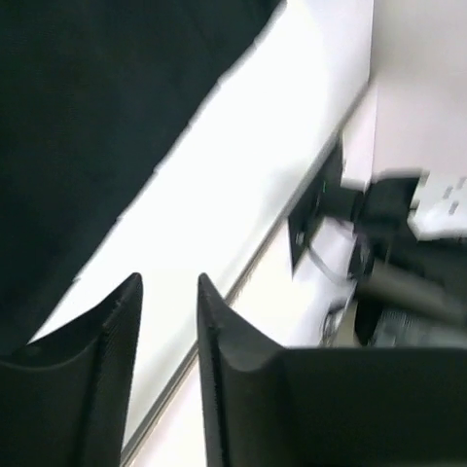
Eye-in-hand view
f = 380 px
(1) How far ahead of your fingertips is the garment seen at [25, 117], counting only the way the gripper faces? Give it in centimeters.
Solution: 7.6
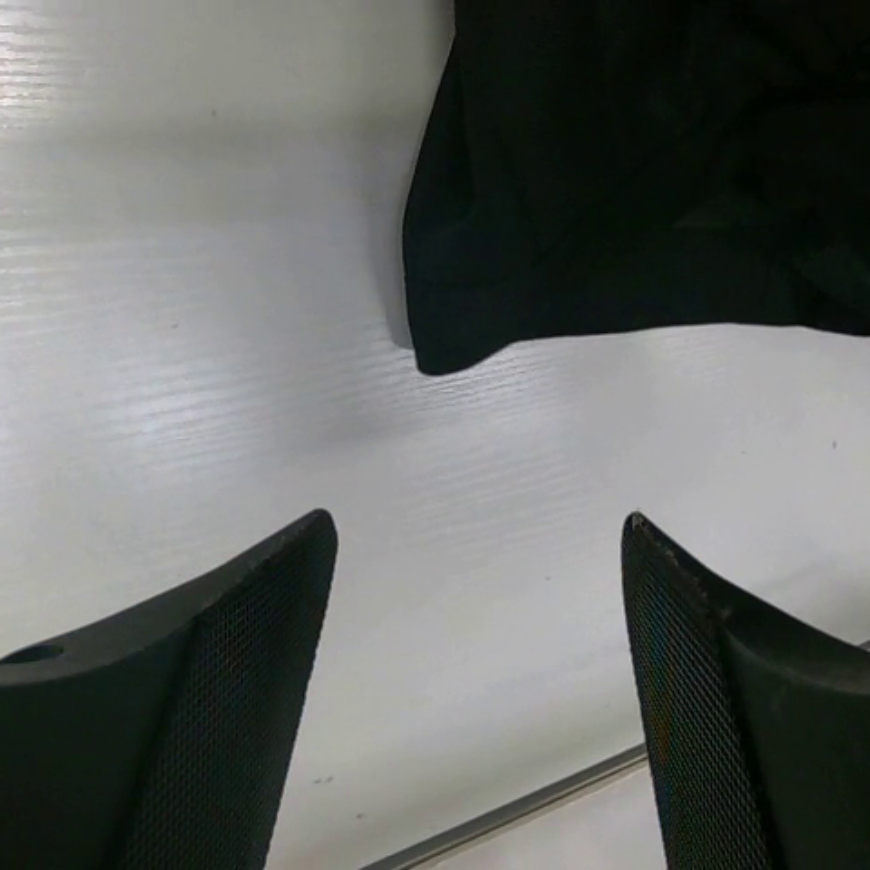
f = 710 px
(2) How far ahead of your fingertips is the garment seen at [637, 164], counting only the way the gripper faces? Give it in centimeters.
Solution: 13.2
